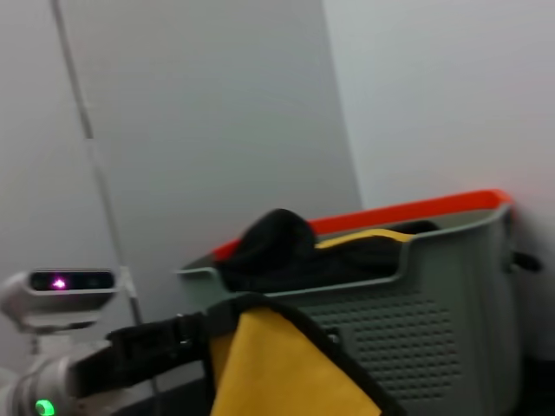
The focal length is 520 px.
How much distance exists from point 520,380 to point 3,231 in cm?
65.0

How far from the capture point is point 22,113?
0.705 m

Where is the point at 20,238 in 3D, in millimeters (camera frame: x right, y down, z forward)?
(-352, 39, 710)

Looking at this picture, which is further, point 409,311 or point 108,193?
point 108,193

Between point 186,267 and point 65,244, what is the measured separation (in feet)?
0.687

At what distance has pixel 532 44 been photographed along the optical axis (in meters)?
0.573

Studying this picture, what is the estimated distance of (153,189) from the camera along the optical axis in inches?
30.14

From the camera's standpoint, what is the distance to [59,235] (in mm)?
726

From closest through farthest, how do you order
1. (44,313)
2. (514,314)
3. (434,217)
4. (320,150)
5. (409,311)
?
(44,313), (409,311), (514,314), (434,217), (320,150)

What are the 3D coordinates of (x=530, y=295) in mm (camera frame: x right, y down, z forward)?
(305, 105, 655)

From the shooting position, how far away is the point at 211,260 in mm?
688

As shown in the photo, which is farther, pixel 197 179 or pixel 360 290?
pixel 197 179

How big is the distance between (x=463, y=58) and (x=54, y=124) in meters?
0.541

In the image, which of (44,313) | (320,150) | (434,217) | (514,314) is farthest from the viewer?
(320,150)

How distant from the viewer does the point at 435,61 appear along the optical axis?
689 mm

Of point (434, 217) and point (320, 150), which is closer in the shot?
point (434, 217)

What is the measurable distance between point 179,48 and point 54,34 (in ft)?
0.549

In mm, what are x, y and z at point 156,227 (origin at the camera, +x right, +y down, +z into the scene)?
(-186, 26, 770)

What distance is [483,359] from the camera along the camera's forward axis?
48.4 centimetres

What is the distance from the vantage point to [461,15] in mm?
642

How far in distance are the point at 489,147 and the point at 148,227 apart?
0.475 metres

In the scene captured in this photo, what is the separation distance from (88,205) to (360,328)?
16.95 inches

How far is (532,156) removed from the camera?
60.4cm
